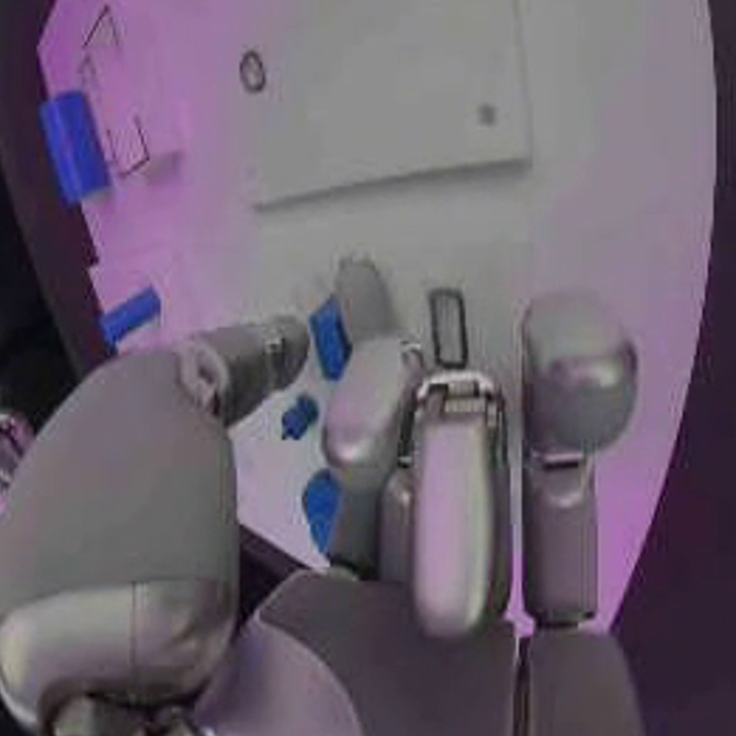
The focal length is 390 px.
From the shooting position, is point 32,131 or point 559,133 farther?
point 32,131

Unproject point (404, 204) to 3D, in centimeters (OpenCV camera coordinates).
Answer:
(1.3, -4.3, 12.2)

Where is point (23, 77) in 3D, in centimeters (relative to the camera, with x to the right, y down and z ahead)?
(-33.1, -23.4, 23.2)

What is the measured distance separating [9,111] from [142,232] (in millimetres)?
332

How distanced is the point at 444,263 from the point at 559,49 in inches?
2.40

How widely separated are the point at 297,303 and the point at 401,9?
0.101m

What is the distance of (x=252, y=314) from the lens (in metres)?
0.182

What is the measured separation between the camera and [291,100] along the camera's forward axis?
11.7 cm

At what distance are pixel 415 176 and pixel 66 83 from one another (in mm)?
267

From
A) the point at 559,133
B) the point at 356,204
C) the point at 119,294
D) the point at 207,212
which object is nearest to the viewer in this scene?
the point at 559,133

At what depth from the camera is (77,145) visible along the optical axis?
181 mm

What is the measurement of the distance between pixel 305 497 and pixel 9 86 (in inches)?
18.92

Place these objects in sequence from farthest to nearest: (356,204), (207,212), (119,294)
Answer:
(119,294), (207,212), (356,204)

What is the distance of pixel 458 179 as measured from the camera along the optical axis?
110 mm

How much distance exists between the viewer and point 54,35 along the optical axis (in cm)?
17.5

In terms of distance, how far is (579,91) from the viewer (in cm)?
8.2

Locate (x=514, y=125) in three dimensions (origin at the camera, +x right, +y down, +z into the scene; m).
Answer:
(0.040, -0.050, 0.090)

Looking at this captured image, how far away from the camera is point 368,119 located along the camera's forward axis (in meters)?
0.108

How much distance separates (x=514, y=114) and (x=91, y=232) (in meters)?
0.316

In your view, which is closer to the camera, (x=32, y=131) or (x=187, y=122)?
(x=187, y=122)

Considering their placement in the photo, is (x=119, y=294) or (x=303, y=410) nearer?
(x=303, y=410)

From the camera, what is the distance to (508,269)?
0.110 m

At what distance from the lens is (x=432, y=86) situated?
9.5cm
